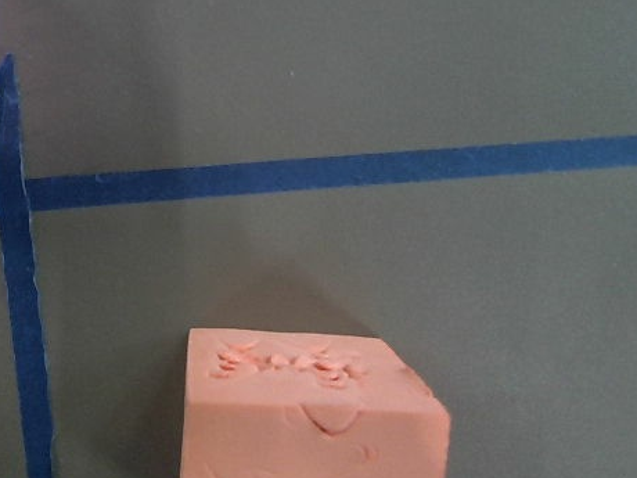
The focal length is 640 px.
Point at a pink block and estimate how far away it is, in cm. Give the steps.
Pixel: (316, 435)
Endpoints: (184, 434), (447, 443)
Size in the image = √((447 - 184)² + (443 - 434)²) = 263 px
Actual size ≈ 6.0 cm
Depth = focal length · actual size / size in the image = 640 · 6.0 / 263 = 14.6 cm
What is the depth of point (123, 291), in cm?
19.7
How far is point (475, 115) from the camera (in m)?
0.200
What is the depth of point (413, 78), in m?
0.197
